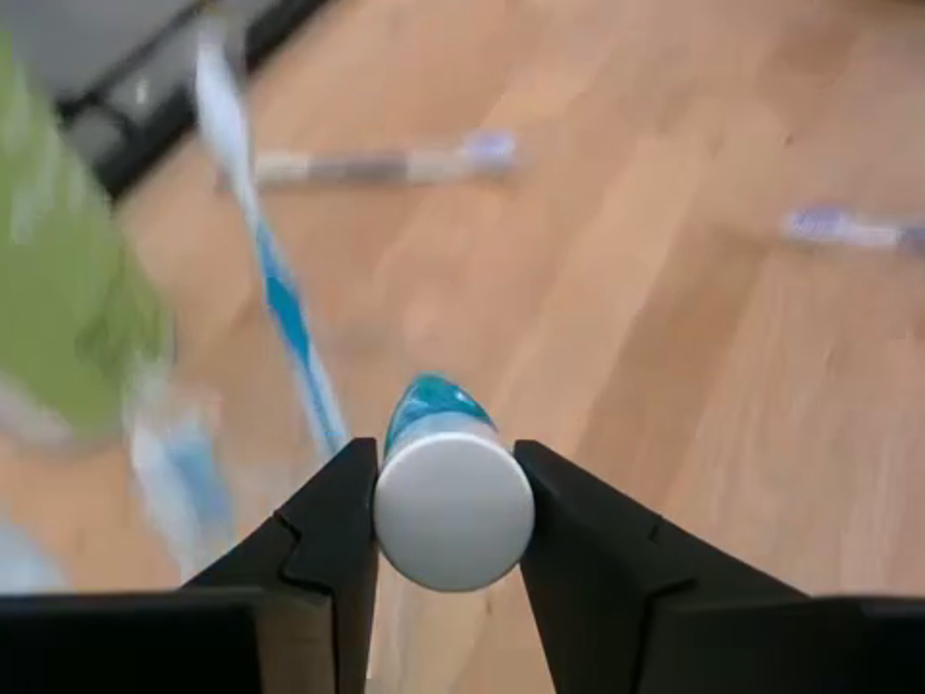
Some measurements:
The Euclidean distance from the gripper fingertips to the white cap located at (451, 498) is 24 mm.
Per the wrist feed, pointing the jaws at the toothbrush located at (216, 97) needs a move up.
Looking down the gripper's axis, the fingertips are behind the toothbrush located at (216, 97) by 119 mm.
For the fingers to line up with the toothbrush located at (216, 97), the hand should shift 65 mm left.
